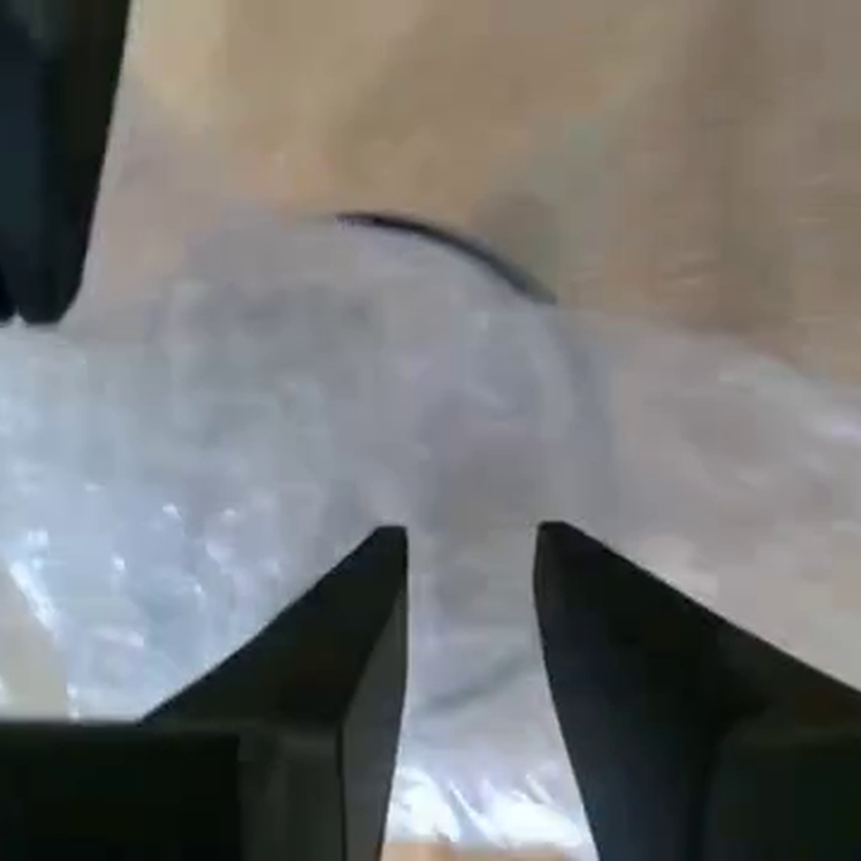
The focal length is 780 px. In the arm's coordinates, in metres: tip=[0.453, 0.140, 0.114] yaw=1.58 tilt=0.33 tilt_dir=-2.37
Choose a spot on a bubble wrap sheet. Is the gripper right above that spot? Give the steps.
Bubble wrap sheet: at (120, 467)
Where the gripper would land: (540, 448)
Error right in the image ≈ -0.130 m
Error up in the image ≈ -0.010 m
Image right, in the arm's axes = (cos(yaw), sin(yaw)) = (cos(1.58), sin(1.58)) = (-0.009, 1.000)
Image up, in the arm's axes = (-sin(yaw), cos(yaw)) = (-1.000, -0.009)
Move = error right × image right + error up × image up = -0.130 × (-0.009, 1.000) + (-0.010) × (-1.000, -0.009) = (0.011, -0.130) m
New position = tip + move = (0.453, 0.140) + (0.011, -0.130) = (0.464, 0.010) m
Distance to move = √(0.011² + (-0.130)²) = 0.130 m
Lined up (within 0.02 m)? 0.130 ≥ 0.02, so no
